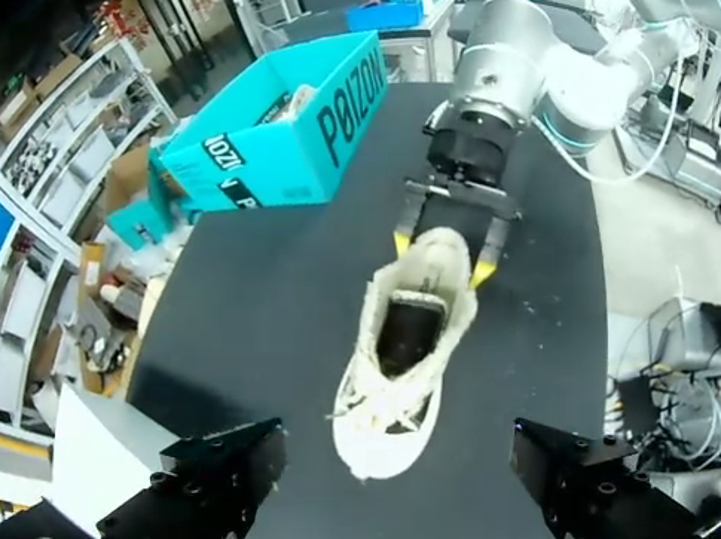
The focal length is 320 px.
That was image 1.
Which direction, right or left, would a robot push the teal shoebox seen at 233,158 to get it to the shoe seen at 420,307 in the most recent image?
right
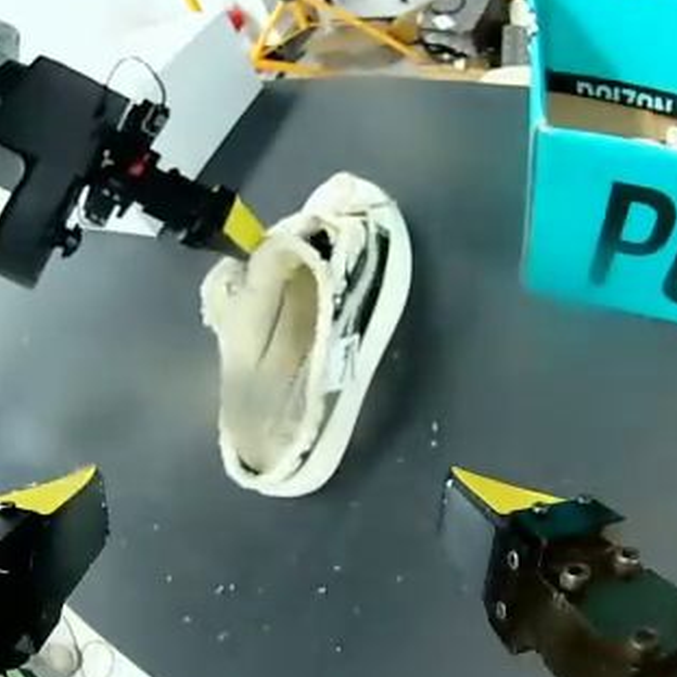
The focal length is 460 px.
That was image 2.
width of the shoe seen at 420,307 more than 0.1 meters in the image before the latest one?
no
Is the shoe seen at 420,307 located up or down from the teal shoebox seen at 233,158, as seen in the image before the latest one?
down
